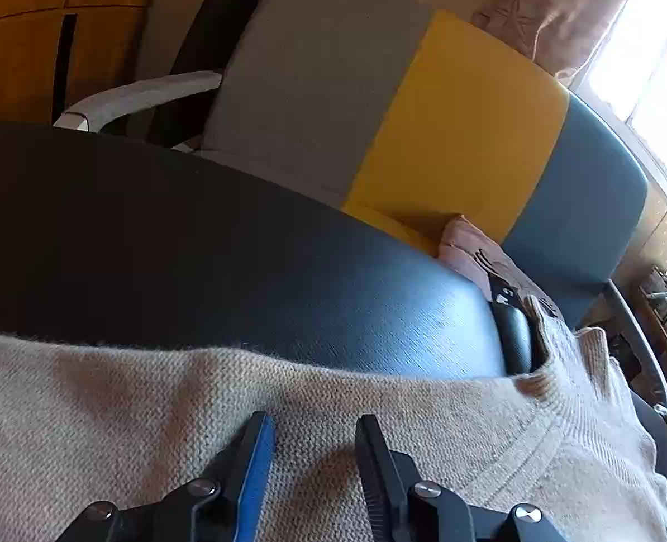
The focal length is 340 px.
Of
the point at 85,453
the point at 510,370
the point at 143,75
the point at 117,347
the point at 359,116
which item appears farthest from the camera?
the point at 143,75

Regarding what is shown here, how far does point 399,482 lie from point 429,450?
0.07 metres

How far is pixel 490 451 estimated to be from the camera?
147 mm

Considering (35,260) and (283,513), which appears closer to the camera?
(283,513)

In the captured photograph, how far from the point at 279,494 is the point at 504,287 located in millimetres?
614

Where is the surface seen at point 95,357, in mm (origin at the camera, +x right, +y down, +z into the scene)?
(-97, 32, 113)

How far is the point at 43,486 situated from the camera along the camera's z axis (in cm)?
6.7

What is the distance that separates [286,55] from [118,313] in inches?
26.77

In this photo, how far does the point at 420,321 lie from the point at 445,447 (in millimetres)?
94

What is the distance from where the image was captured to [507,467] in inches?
5.58

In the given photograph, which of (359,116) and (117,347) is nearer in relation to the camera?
(117,347)

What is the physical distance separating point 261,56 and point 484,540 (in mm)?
804

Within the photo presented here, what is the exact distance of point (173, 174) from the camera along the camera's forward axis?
0.25m

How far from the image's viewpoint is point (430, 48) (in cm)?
58.6

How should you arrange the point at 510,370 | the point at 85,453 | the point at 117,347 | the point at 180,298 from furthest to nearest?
the point at 510,370, the point at 180,298, the point at 117,347, the point at 85,453

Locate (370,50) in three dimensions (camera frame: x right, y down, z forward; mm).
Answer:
(81, -458, 602)

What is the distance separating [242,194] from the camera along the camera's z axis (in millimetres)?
255

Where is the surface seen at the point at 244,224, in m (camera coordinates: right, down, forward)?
(-0.060, -0.032, 0.228)

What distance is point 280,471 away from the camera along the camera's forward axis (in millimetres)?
106

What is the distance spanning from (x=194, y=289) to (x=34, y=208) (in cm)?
14.6

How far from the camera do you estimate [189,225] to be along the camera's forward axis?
209 mm

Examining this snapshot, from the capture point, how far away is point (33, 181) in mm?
189
